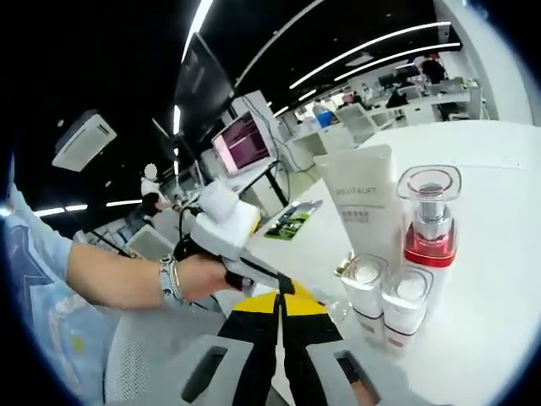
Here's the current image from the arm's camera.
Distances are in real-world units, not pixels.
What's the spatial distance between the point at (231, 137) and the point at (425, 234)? About 33.4 inches.
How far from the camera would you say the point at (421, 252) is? About 3.1 inches.
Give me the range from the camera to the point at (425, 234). About 3.1 inches.
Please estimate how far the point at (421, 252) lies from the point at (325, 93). About 217.5 inches.
